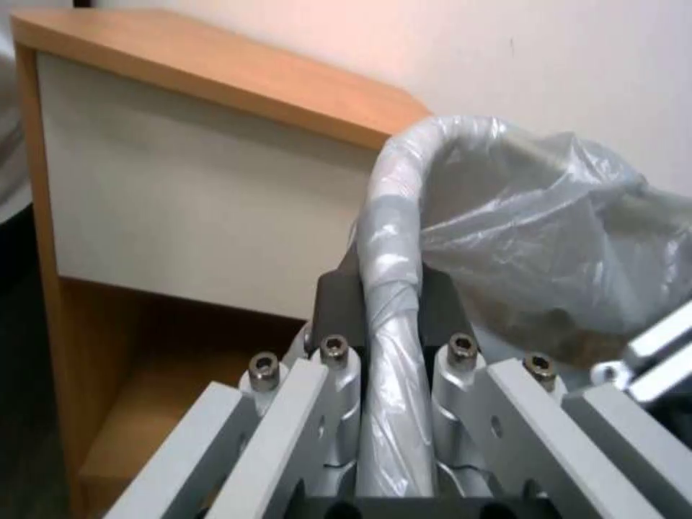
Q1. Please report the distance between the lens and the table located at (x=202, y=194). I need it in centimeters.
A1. 30.6

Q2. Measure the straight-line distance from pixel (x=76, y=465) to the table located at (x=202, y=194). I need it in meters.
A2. 0.311

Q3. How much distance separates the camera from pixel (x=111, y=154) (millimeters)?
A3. 286

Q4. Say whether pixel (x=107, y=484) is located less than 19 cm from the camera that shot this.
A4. nope

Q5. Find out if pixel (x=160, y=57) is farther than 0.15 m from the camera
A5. yep

